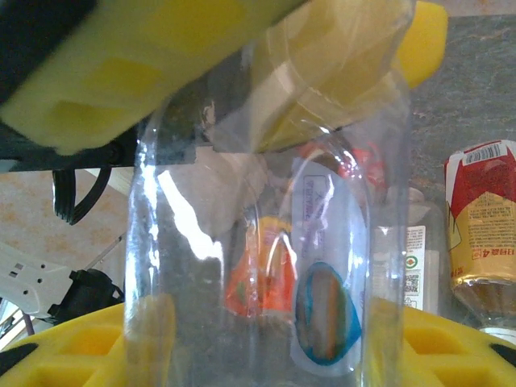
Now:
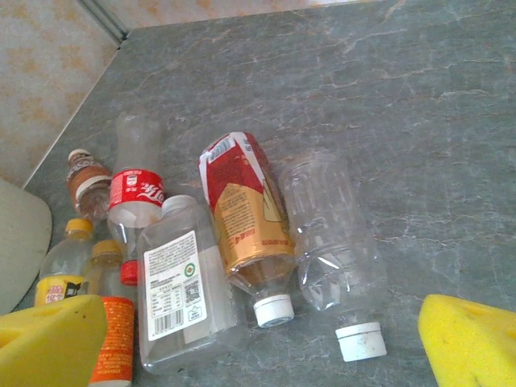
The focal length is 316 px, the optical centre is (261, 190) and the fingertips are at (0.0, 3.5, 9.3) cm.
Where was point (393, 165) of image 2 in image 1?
out of view
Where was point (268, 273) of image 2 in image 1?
[506, 303]
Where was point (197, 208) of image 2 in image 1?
[433, 206]
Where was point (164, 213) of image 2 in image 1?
[391, 199]
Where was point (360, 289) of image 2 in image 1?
out of view
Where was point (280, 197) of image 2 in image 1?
out of view
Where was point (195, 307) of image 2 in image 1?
[409, 299]
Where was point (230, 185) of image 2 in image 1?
[489, 194]
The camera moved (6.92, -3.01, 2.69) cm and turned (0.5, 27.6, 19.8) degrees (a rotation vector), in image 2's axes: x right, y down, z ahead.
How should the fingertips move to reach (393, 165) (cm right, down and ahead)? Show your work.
Same point in image 1: out of view, so can't triangulate
Depth by eye ~ 30.3 cm
Right of the camera = (x - centre x) * depth / focal length = (393 - 261) * 30.3 / 316 = 12.7 cm
Down from the camera = (y - centre y) * depth / focal length = (165 - 190) * 30.3 / 316 = -2.4 cm
From the fingertips = (right, down, depth) - fingertips = (12.7, -2.4, 30.3) - (0.0, 3.5, 9.3) = (12.7, -5.9, 21.0) cm
Between the fingers? no
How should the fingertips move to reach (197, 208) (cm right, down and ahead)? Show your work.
Same point in image 1: (433, 206)
Lens distortion: small
Corrected for the turn = (433, 206) rotated by (-0.5, -27.6, -19.8) degrees = (265, 179)
Parallax in x = 265 - 197 = 68 px
Pixels from centre = 265 - 261 = 4 px
Depth = (focal length * move right - pixels from centre * move ahead) / parallax = (316 * 6.92 - 4 * 2.69) / 68 = (2186.72 - 10.76) / 68 = 2175.96 / 68 = 32.0 cm
Right of the camera = (x - centre x) * depth / focal length = (197 - 261) * 32.0 / 316 = -6.5 cm
Down from the camera = (y - centre y) * depth / focal length = (208 - 190) * 32.0 / 316 = 1.8 cm
From the fingertips = (right, down, depth) - fingertips = (-6.5, 1.8, 32.0) - (0.0, 3.5, 9.3) = (-6.5, -1.7, 22.7) cm
Between the fingers? no
